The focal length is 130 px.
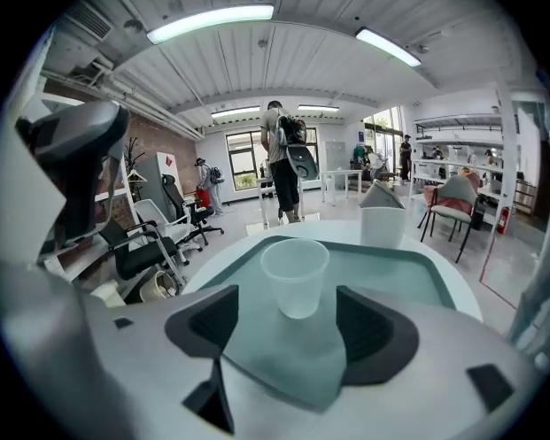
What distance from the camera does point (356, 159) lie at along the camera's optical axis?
15.831 feet

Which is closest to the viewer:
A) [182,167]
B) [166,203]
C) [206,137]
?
[166,203]

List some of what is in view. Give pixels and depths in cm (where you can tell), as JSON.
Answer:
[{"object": "tray", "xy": [384, 272], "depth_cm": 16.7}, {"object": "cup", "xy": [296, 274]}]

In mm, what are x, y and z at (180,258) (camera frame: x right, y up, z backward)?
(-1258, -511, -1535)

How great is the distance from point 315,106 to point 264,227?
3.36 meters

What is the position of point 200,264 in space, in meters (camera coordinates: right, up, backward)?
(-0.863, -0.508, -1.399)

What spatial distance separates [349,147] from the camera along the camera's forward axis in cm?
475.3

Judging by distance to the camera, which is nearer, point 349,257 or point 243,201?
point 349,257

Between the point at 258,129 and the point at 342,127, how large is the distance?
11.417 feet

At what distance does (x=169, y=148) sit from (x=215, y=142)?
197.5cm

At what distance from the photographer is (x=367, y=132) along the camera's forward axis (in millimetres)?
4626

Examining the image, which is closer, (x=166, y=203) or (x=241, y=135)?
(x=166, y=203)

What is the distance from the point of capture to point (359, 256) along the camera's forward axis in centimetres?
21.6

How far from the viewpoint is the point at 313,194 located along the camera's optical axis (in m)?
4.31

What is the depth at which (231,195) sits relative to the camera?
4971mm

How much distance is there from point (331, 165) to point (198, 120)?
4.77 m

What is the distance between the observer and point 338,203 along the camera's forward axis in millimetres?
3028

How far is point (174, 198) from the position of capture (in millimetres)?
1711
